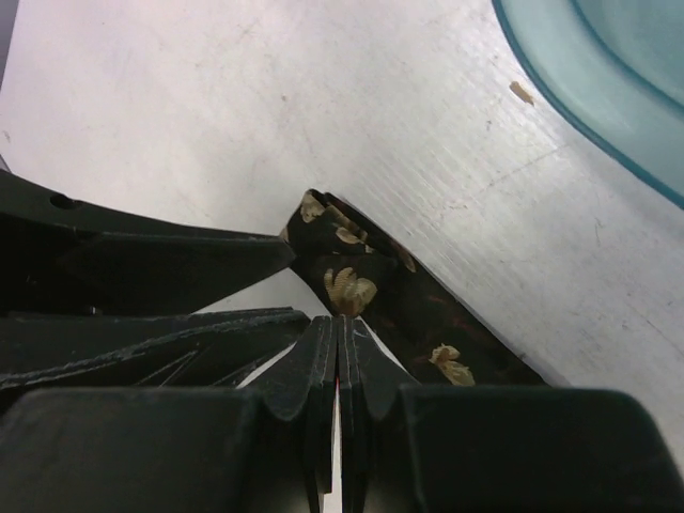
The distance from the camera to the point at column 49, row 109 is 369 millimetres.
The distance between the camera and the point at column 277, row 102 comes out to 236 millimetres.
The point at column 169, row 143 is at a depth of 290 millimetres.
